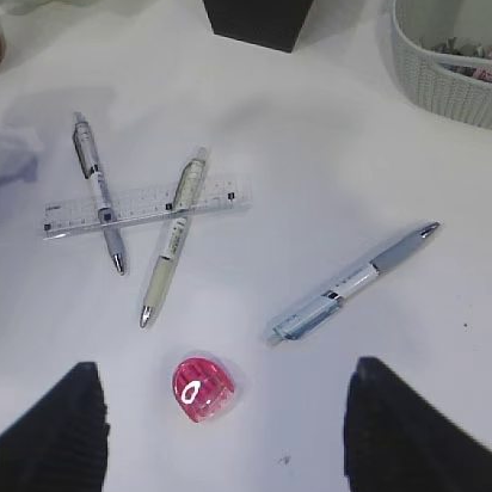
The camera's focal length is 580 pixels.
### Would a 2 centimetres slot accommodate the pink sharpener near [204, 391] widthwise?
No

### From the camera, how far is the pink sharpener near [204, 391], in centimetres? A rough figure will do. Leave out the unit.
40

